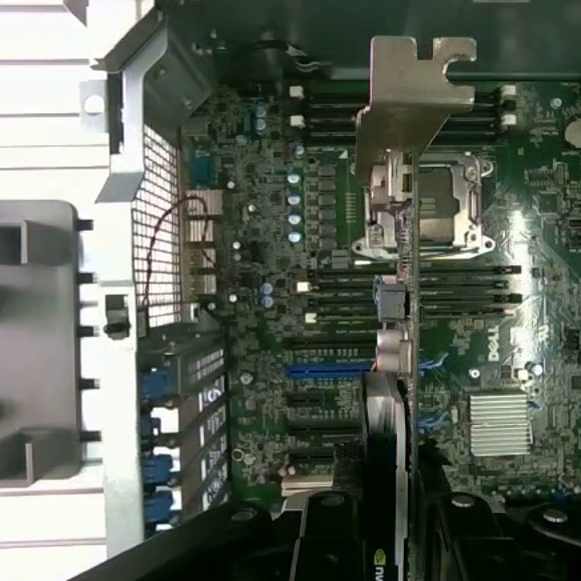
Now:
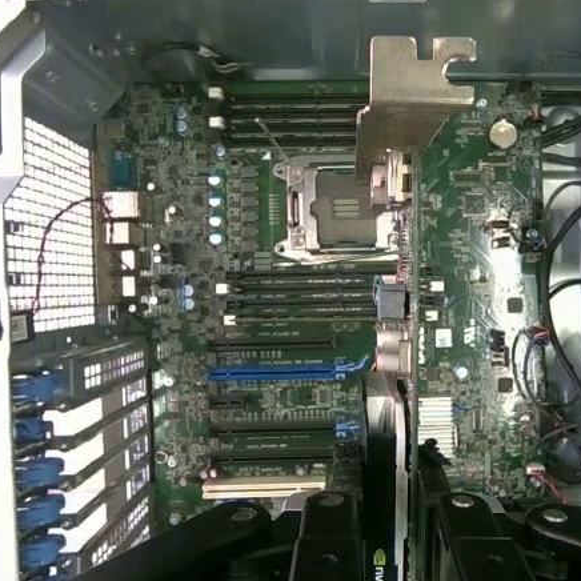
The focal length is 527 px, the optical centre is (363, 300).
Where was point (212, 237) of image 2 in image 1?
[291, 236]
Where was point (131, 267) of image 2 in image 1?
[212, 265]
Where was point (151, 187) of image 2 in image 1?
[231, 185]
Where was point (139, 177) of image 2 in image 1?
[217, 176]
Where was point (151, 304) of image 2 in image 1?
[229, 302]
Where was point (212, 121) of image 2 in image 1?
[293, 120]
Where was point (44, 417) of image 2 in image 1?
[152, 414]
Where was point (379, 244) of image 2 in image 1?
[456, 242]
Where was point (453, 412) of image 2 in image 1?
[528, 409]
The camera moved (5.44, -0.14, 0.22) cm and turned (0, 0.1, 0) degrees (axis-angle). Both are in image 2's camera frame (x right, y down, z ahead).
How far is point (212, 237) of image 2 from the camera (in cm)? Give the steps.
Match in image 1: (291, 236)
Lens distortion: small
Corrected for the turn = (291, 236) rotated by (0, -0.1, 0) degrees = (290, 236)
Parallax in x = 290 − 212 = 78 px
Pixels from centre = 290 − 363 = -73 px
Depth = (focal length × move right − pixels from centre × move ahead) ÷ parallax = (527 × 5.44 − (-73) × 0.22) ÷ 78 = (2866.88 − (-16.06)) ÷ 78 = 2882.94 ÷ 78 = 37.0 cm
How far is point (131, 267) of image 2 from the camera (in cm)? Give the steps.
Match in image 1: (212, 265)
Lens distortion: small
Corrected for the turn = (212, 265) rotated by (0, -0.1, 0) degrees = (211, 265)
Parallax in x = 211 − 131 = 80 px
Pixels from centre = 211 − 363 = -152 px
Depth = (focal length × move right − pixels from centre × move ahead) ÷ parallax = (527 × 5.44 − (-152) × 0.22) ÷ 80 = (2866.88 − (-33.44)) ÷ 80 = 2900.32 ÷ 80 = 36.3 cm
